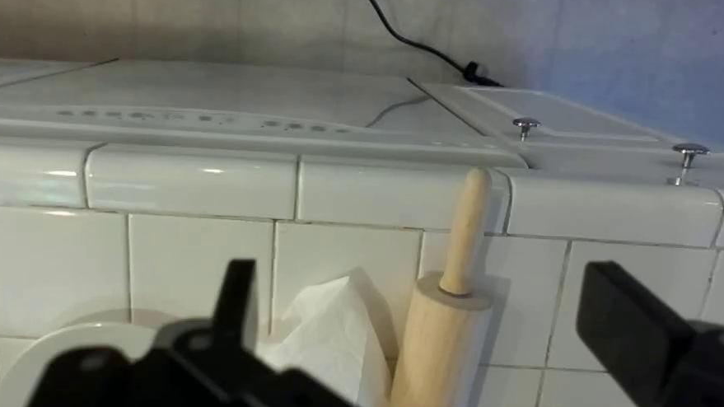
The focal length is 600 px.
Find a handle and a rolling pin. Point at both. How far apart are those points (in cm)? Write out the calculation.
Handle: pixel (455, 283), depth: about 42.7 cm
Rolling pin: pixel (447, 320), depth: about 42.2 cm
Offset across the image: about 2.6 cm
Depth offset = 42.7 - 42.2 = 0.5 cm
Distance = sqrt(offset across the image^2 + depth offset^2) = sqrt(2.6^2 + 0.5^2) = 2.6 cm
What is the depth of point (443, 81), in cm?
135.6
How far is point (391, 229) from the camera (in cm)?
45.5
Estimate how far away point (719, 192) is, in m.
0.450
